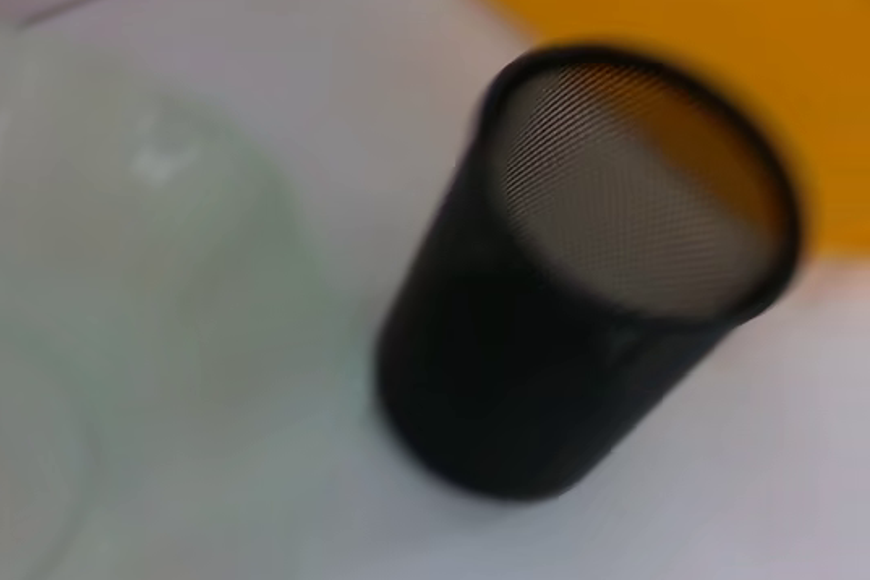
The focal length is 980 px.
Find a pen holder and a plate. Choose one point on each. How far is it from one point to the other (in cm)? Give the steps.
Pen holder: at (597, 295), depth ≈ 21.0 cm
Plate: at (76, 261), depth ≈ 30.2 cm
Gap across the image ≈ 13.5 cm
Depth gap = 30.2 − 21.0 = 9.2 cm
Distance = √(gap across the image² + depth gap²) = √(13.5² + 9.2²) = 16.3 cm
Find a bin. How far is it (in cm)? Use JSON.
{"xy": [678, 4], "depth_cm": 35.0}
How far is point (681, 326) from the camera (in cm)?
21.2
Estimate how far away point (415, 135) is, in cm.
36.6
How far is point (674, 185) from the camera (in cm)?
26.4
